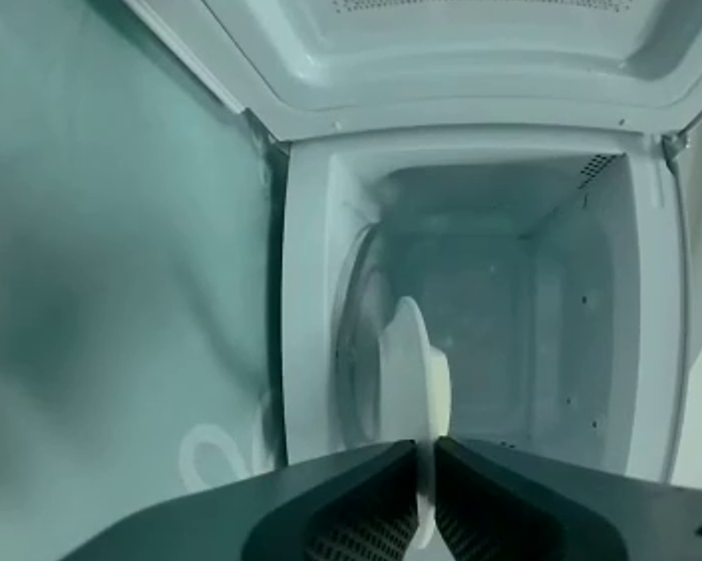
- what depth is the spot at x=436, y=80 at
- 4.8 inches
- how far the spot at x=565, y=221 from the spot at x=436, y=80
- 7.6 inches
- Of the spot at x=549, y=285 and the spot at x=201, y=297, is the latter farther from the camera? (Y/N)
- N
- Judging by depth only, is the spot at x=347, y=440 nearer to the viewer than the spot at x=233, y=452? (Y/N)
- N
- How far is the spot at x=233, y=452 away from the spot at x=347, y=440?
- 2.8 inches
